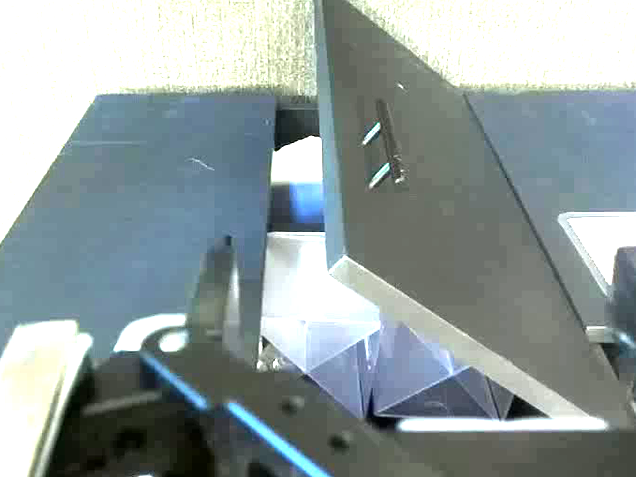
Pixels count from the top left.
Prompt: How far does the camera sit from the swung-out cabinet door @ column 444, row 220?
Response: The swung-out cabinet door @ column 444, row 220 sits about 58.9 cm away.

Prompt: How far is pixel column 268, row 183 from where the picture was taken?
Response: The depth is 89.5 cm.

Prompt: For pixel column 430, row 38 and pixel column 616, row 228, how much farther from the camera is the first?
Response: It's 35.6 cm farther away.

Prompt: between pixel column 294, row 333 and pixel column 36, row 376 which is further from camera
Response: Farther: pixel column 294, row 333

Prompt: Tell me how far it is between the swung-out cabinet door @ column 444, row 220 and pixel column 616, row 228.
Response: Just about 27.1 cm.

